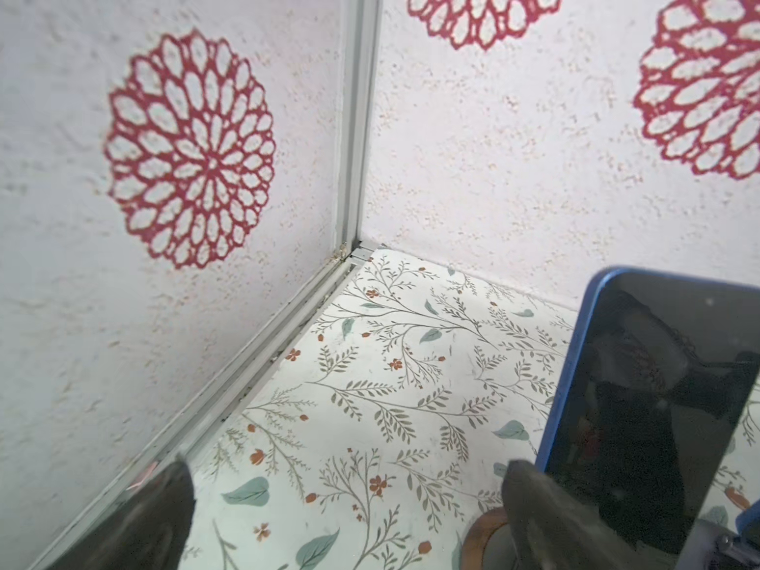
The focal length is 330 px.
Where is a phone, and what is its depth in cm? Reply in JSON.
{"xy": [673, 338], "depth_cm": 13.3}
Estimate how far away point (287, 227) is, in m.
0.410
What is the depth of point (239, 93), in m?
0.279
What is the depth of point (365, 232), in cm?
55.2
